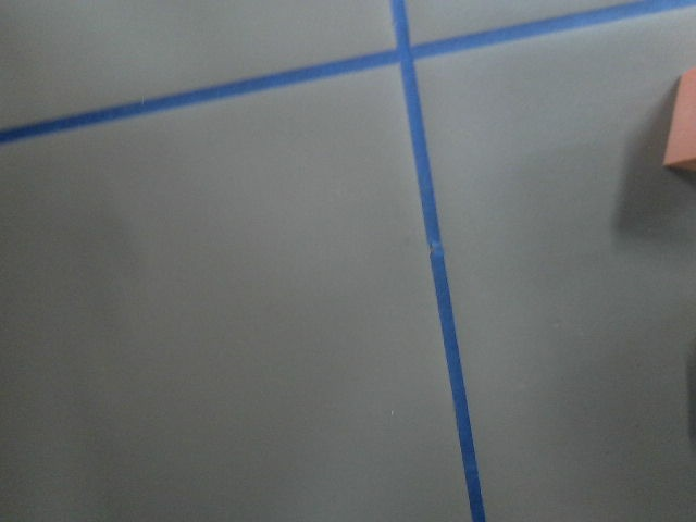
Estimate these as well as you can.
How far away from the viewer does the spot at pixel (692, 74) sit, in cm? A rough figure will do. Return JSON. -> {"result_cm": 34}
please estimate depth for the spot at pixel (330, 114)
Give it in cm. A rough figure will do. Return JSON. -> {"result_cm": 36}
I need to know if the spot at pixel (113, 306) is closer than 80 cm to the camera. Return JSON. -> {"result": true}
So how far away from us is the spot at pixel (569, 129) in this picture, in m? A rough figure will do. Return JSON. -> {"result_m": 0.35}
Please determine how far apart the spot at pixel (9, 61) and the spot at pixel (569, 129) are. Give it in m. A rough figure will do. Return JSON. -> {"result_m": 0.41}
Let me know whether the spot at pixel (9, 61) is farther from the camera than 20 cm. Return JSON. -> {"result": true}
